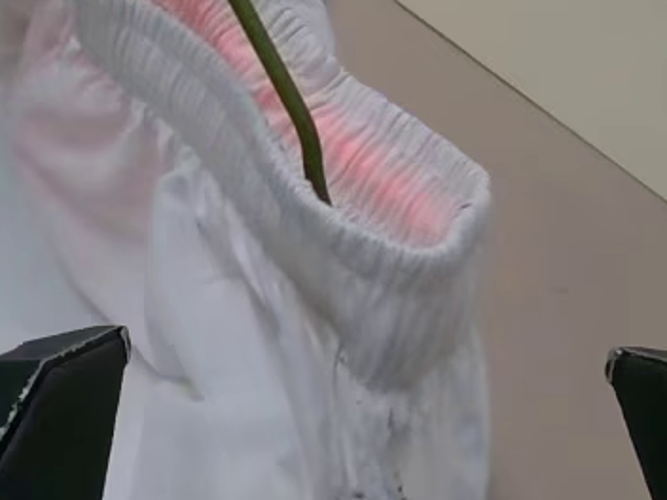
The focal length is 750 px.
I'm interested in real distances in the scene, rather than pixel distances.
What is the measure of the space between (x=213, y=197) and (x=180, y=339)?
0.104 ft

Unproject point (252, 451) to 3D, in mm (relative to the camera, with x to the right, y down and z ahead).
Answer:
(-17, 42, 152)

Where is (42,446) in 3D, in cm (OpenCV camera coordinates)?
(-2.7, 1.8, 6.8)

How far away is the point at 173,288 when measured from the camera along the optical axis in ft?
0.549

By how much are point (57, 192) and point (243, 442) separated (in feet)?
0.378

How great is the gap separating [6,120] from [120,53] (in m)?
0.121

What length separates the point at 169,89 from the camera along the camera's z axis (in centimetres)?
15.3

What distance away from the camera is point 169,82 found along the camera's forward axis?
0.152m

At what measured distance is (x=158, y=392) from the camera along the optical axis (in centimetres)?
19.0

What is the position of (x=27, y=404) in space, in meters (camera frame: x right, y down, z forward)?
(-0.028, 0.014, 0.068)

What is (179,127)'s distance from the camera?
161 millimetres

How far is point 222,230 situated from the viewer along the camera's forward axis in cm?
16.2

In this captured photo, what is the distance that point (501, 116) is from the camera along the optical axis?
340mm

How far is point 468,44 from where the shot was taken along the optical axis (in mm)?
367

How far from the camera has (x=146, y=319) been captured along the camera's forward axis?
0.614ft
